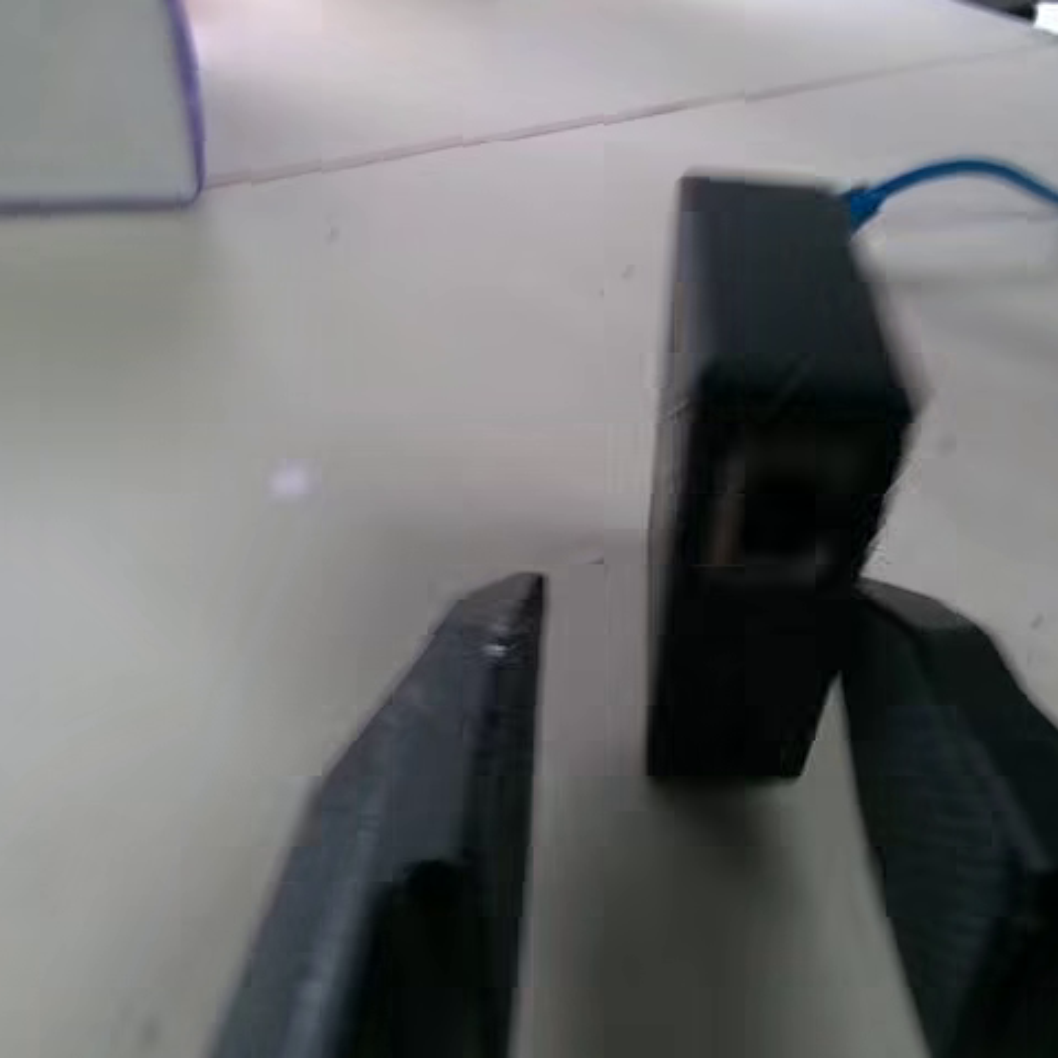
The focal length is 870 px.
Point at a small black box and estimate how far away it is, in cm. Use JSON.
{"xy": [787, 408], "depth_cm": 7.2}
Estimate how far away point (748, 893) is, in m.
0.092
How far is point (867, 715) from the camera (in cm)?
9.1
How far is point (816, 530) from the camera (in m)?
0.078
